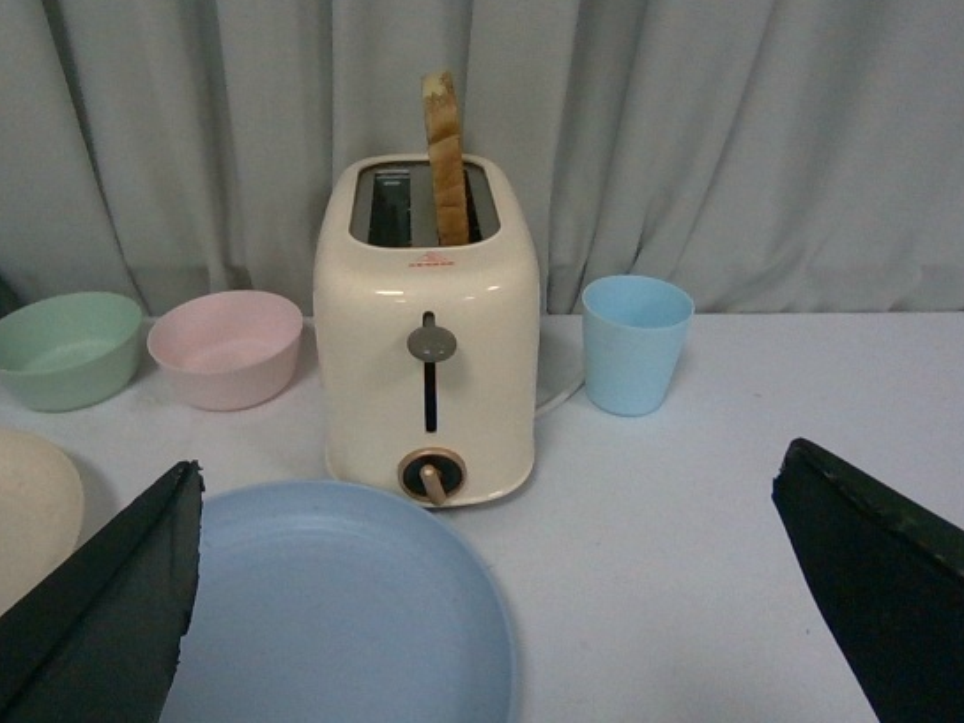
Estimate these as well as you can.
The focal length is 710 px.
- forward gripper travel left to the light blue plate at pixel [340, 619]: 0.162 m.
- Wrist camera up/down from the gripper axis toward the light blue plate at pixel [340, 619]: Down.
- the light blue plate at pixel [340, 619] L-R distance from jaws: Left: 0.042 m.
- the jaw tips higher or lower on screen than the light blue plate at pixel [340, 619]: Higher.
